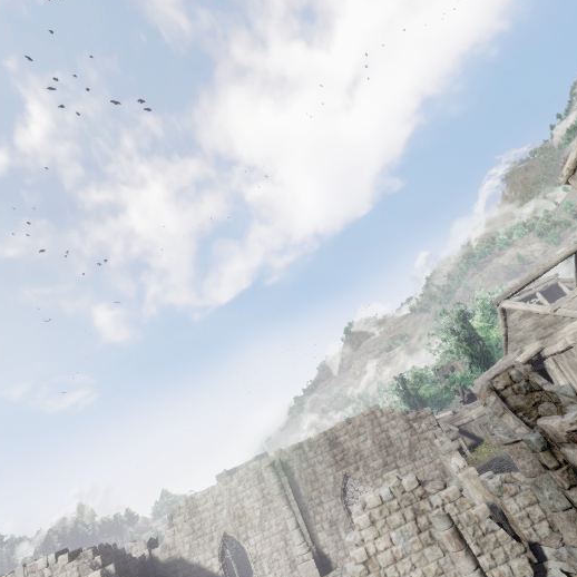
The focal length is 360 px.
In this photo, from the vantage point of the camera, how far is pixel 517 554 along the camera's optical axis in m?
11.0

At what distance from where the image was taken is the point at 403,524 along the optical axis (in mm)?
11749

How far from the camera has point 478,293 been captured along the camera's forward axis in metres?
30.9

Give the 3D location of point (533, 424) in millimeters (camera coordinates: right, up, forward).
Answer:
(5266, -2992, 7813)

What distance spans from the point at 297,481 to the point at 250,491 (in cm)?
312

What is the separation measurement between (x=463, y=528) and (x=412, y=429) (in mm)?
10142

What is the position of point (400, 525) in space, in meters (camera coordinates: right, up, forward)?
(3.75, -8.03, 11.76)

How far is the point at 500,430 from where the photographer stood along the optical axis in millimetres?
7854

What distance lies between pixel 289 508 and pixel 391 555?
1050 cm

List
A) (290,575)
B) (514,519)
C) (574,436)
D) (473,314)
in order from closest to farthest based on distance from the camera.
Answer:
(574,436)
(514,519)
(290,575)
(473,314)

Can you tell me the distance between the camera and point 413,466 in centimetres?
2064

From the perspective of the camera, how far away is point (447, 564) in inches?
440

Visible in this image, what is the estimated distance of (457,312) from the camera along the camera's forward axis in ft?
103

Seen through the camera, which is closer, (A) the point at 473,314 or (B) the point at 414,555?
(B) the point at 414,555

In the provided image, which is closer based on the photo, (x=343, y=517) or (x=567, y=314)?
(x=567, y=314)

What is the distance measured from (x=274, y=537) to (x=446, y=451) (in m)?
11.3

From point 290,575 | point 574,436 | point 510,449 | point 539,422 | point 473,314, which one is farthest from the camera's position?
point 473,314

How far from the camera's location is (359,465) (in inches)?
831

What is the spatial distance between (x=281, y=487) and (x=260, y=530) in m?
2.94

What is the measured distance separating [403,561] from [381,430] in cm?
1045

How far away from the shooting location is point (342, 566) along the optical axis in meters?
19.3

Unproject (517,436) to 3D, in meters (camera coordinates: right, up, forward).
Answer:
(4.78, -3.14, 7.55)

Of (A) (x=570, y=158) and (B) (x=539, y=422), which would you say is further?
(A) (x=570, y=158)
